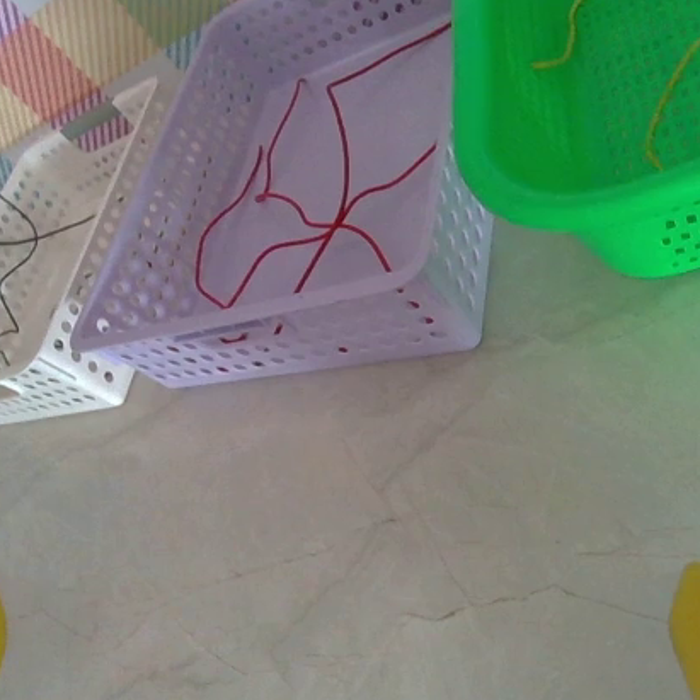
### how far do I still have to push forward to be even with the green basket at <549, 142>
0.285 m

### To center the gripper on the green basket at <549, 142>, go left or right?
right

